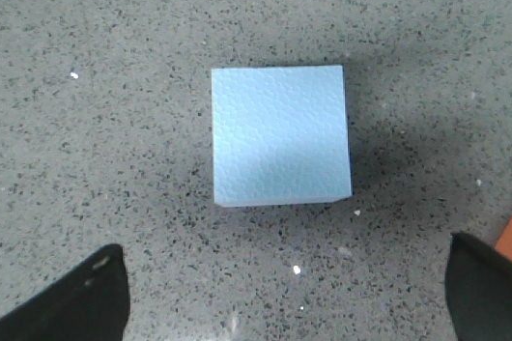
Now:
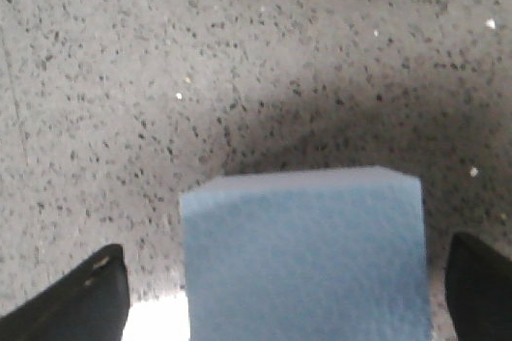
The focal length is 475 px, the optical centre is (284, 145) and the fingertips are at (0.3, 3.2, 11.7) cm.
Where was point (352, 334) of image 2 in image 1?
[304, 144]
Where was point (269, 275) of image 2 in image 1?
[258, 112]
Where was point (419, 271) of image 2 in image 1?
[341, 113]
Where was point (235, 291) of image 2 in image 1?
[239, 120]
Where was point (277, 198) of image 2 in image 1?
[264, 73]
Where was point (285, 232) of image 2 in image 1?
[268, 90]
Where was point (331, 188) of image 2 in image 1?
[293, 69]
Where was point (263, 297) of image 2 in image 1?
[255, 123]
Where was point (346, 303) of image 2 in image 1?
[301, 128]
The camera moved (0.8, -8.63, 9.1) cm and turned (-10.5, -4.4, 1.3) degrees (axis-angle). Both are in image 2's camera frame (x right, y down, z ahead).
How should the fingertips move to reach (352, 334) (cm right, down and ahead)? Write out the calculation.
Same point in image 1: (304, 144)
Lens distortion: small
With the camera's turn undone = (304, 144) rotated by (10.5, 4.4, -1.3) degrees = (340, 55)
Shift in y = 55 - 334 = -279 px
Pixels from centre = 55 - 145 = -90 px
Depth = (focal length · move down - pixels from centre · move ahead) / shift = (475 · (-8.63) - (-90) · 9.1) / (-279) = (-4099.25 - (-819)) / (-279) = -3280.25 / (-279) = 11.8 cm
Right of the camera = (x - centre x) · depth / focal length = (352 - 284) · 11.8 / 475 = 1.7 cm
Down from the camera = (y - centre y) · depth / focal length = (334 - 145) · 11.8 / 475 = 4.7 cm
From the fingertips = (right, down, depth) - fingertips = (1.7, 4.7, 11.8) - (0.3, 3.2, 11.7) = (1.4, 1.5, 0.1) cm
Is that point where the fingertips would close? maybe
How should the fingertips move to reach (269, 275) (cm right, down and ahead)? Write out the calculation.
Same point in image 1: (258, 112)
Lens distortion: small
With the camera's turn undone = (258, 112) rotated by (10.5, 4.4, -1.3) degrees = (293, 23)
Shift in y = 23 - 275 = -252 px
Pixels from centre = 23 - 145 = -122 px
Depth = (focal length · move down - pixels from centre · move ahead) / shift = (475 · (-8.63) - (-122) · 9.1) / (-252) = (-4099.25 - (-1110.2)) / (-252) = -2989.05 / (-252) = 11.9 cm
Right of the camera = (x - centre x) · depth / focal length = (269 - 284) · 11.9 / 475 = -0.4 cm
Down from the camera = (y - centre y) · depth / focal length = (275 - 145) · 11.9 / 475 = 3.3 cm
From the fingertips = (right, down, depth) - fingertips = (-0.4, 3.3, 11.9) - (0.3, 3.2, 11.7) = (-0.7, 0.1, 0.2) cm
Is that point where the fingertips would close? yes
